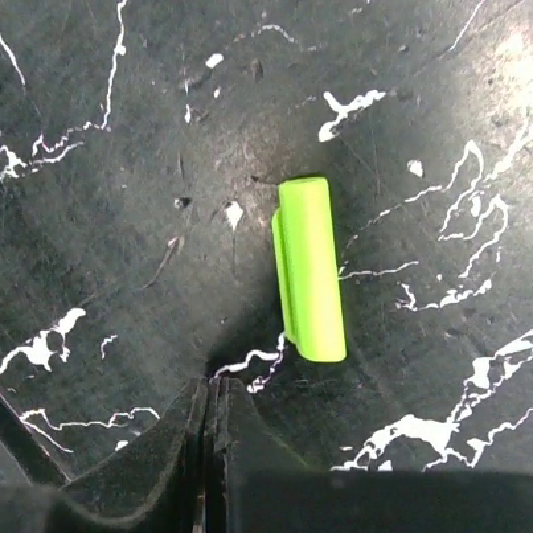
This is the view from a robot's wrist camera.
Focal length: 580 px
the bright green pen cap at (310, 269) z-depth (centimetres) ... 12.9
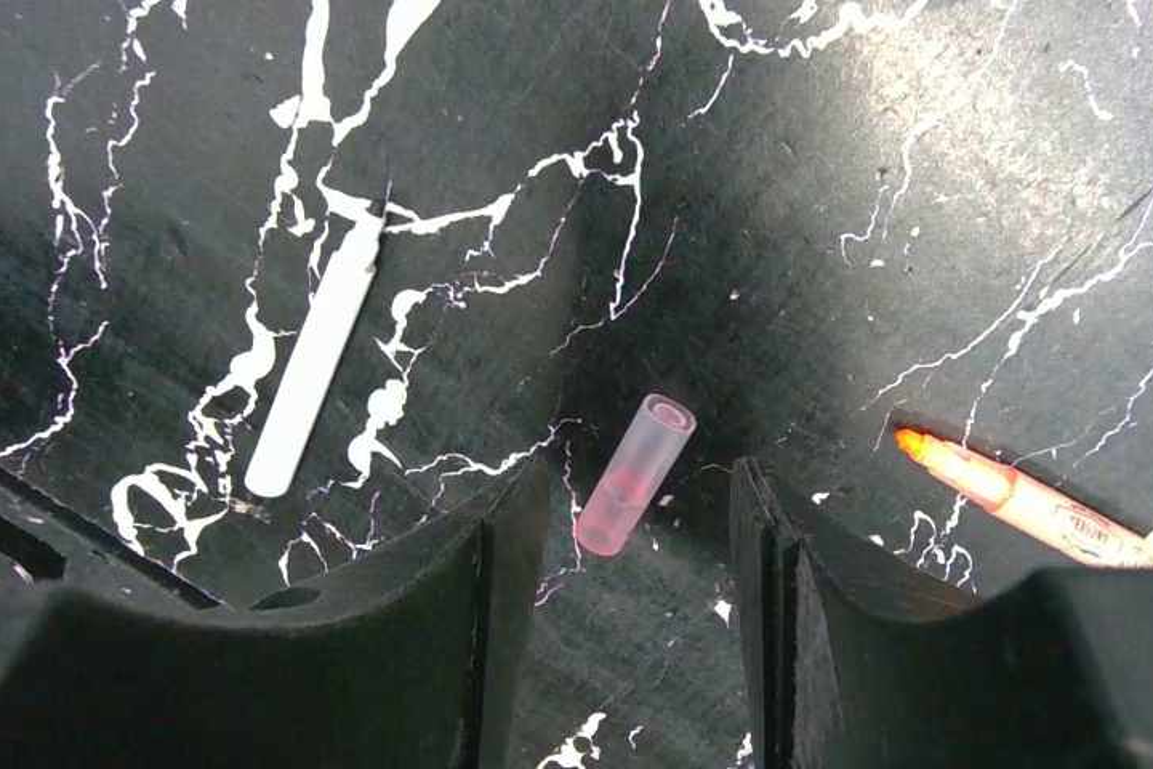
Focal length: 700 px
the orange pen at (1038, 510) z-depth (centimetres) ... 14.5
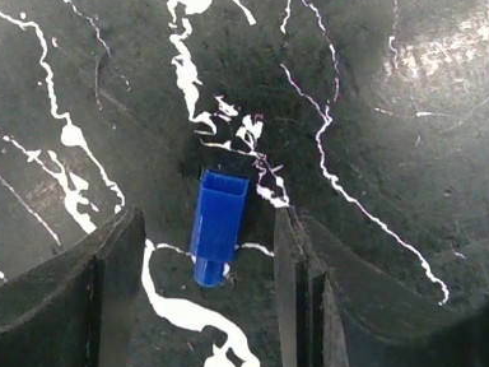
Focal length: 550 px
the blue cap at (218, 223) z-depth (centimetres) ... 15.7
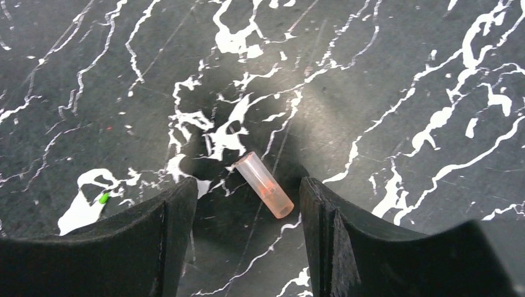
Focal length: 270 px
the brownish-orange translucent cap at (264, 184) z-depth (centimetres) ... 14.9
